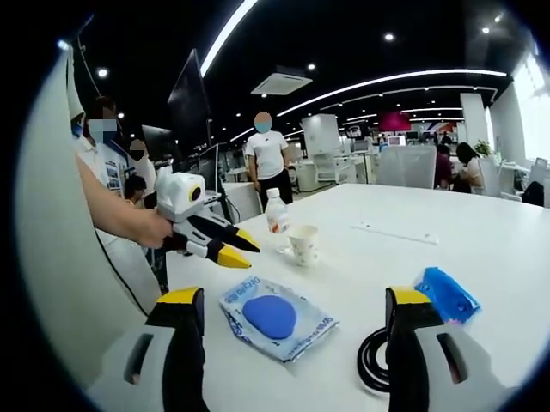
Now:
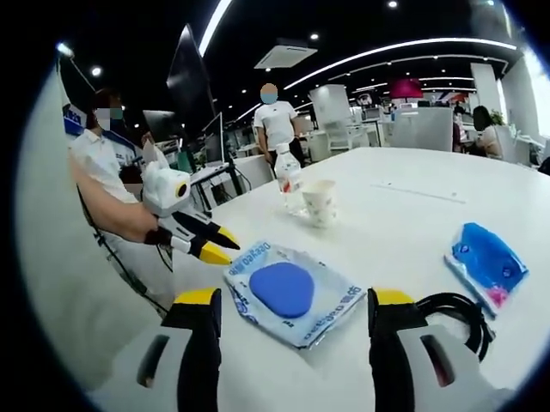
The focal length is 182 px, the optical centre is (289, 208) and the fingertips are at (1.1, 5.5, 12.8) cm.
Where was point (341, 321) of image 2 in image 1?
[316, 343]
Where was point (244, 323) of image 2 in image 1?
[239, 342]
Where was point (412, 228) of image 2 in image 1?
[382, 269]
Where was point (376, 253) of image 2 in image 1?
[349, 291]
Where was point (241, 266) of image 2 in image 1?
[236, 296]
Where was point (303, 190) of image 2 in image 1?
[290, 234]
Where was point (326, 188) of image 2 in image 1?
[310, 234]
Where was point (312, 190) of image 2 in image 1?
[297, 236]
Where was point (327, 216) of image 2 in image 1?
[309, 258]
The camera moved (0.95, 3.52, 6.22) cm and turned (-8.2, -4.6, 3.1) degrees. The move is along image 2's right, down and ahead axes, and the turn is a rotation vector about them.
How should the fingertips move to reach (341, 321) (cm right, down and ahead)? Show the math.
In image 1: (316, 343)
Lens distortion: too large to triangulate
Depth ≈ 17.7 cm
Right of the camera ≈ 6.0 cm
Down from the camera ≈ 13.2 cm
From the fingertips = (right, down, depth) - fingertips = (6.0, 13.2, 17.7) - (1.1, 5.5, 12.8) = (4.9, 7.7, 4.9) cm
If I closed now, would that point be between the fingertips? no
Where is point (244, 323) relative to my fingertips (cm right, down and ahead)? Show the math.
In image 1: (239, 342)
Lens distortion: too large to triangulate
Depth ≈ 20.5 cm
Right of the camera ≈ -6.1 cm
Down from the camera ≈ 15.5 cm
From the fingertips = (right, down, depth) - fingertips = (-6.1, 15.5, 20.5) - (1.1, 5.5, 12.8) = (-7.2, 10.0, 7.7) cm
If I closed now, would that point be between the fingertips? no
